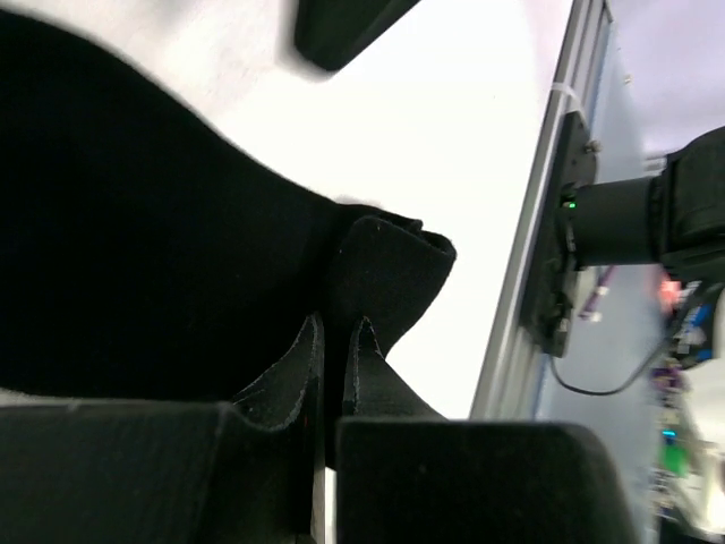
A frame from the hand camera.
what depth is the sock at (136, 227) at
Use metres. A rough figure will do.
0.12 metres
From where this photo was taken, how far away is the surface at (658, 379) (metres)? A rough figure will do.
0.63 metres
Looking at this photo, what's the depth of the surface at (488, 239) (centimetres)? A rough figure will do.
27 centimetres
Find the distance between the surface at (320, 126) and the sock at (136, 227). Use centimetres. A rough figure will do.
8 centimetres
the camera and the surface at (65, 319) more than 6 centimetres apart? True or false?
True
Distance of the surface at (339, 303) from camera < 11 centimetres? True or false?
False
